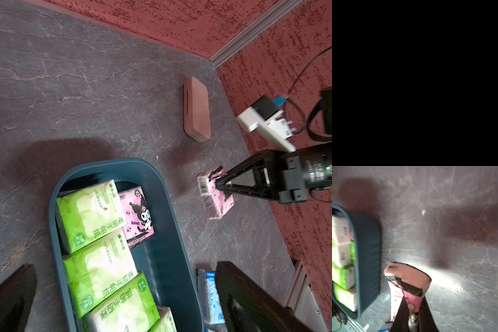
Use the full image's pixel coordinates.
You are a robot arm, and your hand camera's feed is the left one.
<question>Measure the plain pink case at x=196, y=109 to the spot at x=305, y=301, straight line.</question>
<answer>647mm</answer>
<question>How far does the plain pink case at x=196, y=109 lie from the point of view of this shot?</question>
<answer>491mm</answer>
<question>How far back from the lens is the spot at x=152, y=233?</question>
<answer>281mm</answer>
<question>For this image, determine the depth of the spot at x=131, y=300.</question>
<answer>200mm</answer>
